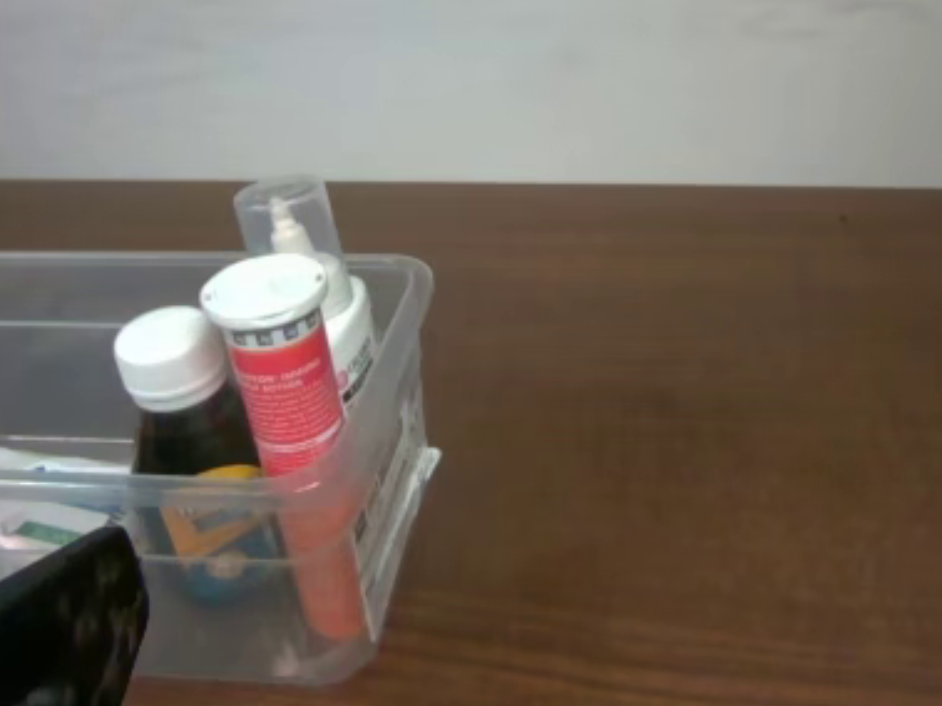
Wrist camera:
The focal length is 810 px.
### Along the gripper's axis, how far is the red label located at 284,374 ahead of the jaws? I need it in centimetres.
12.3 centimetres

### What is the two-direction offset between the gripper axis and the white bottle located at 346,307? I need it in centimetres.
left by 6.6 centimetres, then down by 5.9 centimetres

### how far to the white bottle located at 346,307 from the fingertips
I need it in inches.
8.1 inches

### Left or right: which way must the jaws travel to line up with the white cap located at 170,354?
left

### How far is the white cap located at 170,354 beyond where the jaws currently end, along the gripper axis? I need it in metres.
0.145 metres

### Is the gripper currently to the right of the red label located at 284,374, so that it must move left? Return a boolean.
true

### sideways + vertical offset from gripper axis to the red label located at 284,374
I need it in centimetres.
left by 7.0 centimetres, then down by 4.8 centimetres

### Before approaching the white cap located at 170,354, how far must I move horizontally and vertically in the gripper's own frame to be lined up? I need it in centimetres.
left by 11.3 centimetres, then down by 5.5 centimetres

